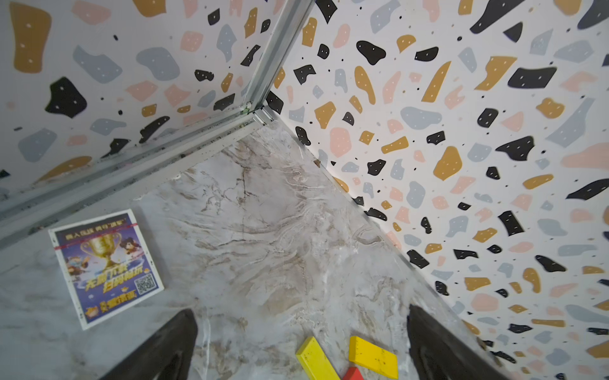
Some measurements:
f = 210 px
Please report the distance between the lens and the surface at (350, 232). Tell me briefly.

The depth of the surface at (350, 232) is 44.6 centimeters.

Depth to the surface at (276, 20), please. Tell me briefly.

Along the camera's viewing axis, the surface at (276, 20) is 36.4 centimeters out.

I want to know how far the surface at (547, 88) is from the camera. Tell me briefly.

The depth of the surface at (547, 88) is 29.3 centimeters.

